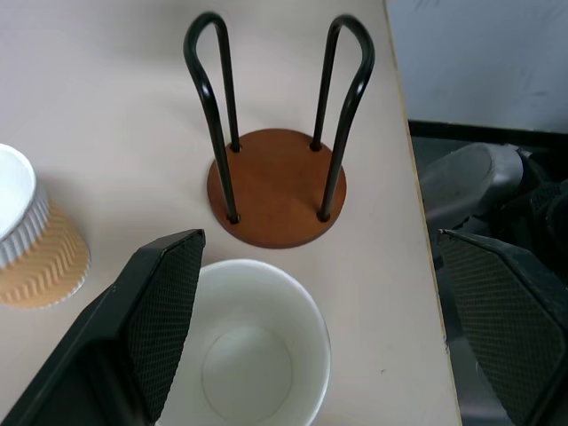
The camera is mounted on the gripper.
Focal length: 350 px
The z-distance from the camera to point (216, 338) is 9 inches.
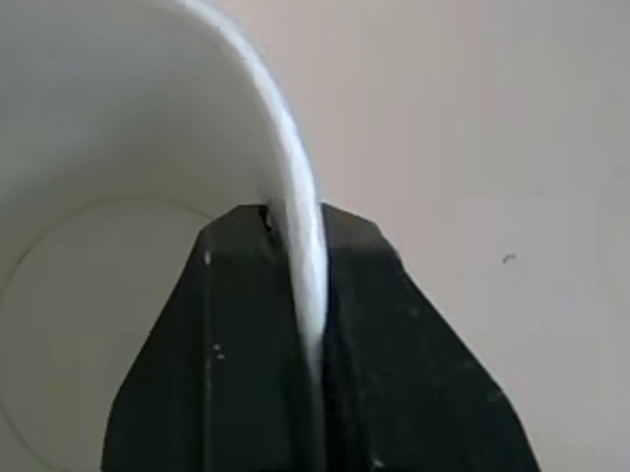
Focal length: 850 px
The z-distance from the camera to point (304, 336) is 3 inches.
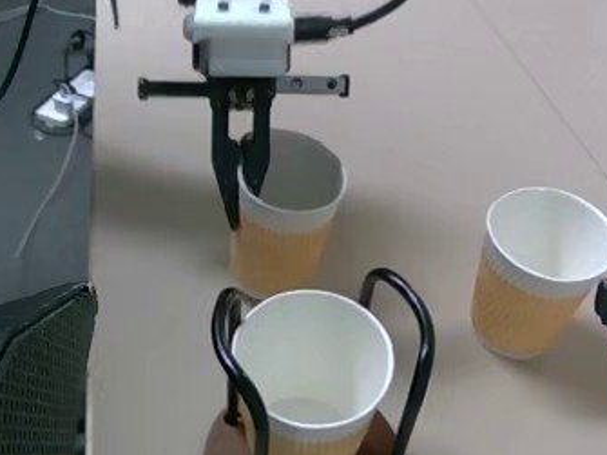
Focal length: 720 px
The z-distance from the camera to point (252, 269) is 17 inches.
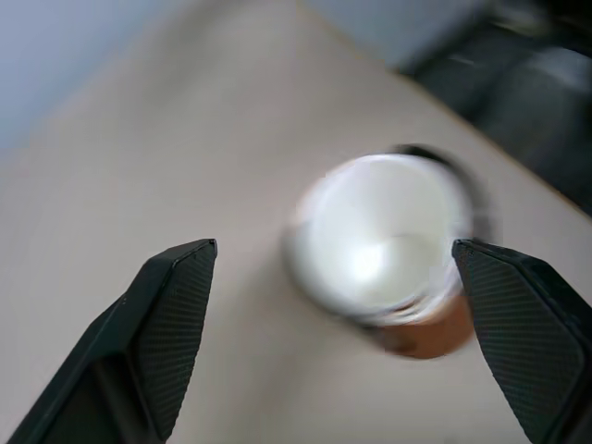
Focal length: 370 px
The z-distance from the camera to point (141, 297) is 3 inches.
